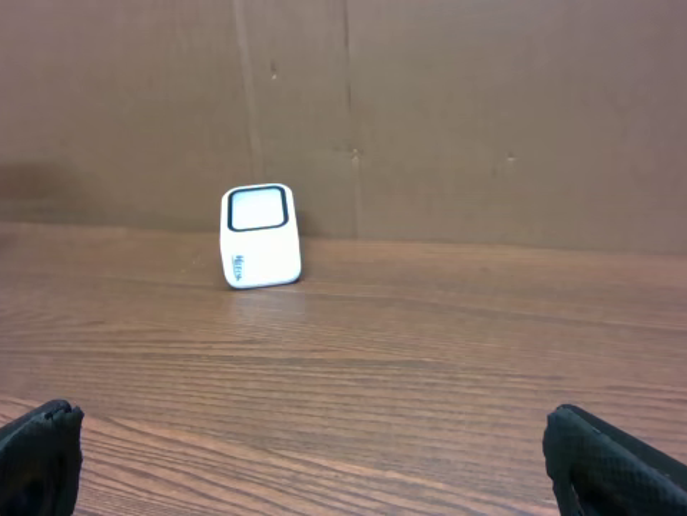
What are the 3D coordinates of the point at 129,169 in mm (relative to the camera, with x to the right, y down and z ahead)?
(-342, -140, 723)

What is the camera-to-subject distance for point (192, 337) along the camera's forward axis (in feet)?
1.492

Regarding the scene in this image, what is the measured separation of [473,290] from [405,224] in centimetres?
15.9

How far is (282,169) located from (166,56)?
0.220m

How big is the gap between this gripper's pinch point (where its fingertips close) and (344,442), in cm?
25.3

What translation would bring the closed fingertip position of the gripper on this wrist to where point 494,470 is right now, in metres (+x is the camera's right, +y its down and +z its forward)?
(0.101, 0.102, 0.207)

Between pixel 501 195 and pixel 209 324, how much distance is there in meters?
0.382

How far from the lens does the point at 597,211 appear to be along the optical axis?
1.853 ft

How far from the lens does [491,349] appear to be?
0.416 metres

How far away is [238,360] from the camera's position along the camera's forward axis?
0.420 meters

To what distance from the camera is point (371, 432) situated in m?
0.336

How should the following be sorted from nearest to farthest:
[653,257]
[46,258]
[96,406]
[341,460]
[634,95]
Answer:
[341,460]
[96,406]
[634,95]
[653,257]
[46,258]

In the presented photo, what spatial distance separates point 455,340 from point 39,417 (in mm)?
388

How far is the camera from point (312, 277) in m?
0.561

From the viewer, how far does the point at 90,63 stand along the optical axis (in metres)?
0.659

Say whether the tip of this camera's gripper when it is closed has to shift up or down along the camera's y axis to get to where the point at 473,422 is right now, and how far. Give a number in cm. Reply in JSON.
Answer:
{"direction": "down", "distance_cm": 8.5}

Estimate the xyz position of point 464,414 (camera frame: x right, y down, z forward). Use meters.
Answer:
(0.089, 0.116, 0.347)

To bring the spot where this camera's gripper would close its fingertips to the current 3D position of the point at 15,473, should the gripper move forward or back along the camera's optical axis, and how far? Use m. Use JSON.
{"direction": "back", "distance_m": 0.022}

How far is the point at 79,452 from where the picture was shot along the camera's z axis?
0.304ft

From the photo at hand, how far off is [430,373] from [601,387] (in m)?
0.131

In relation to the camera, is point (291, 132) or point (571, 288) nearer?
point (571, 288)

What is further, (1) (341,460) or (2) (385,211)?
(2) (385,211)

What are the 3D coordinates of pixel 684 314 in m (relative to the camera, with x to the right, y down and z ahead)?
(0.324, 0.054, 0.451)

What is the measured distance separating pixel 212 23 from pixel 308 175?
229mm

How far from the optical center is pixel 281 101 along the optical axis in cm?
60.7

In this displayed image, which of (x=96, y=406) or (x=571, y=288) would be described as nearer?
(x=96, y=406)

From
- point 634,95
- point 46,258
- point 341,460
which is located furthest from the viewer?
point 46,258
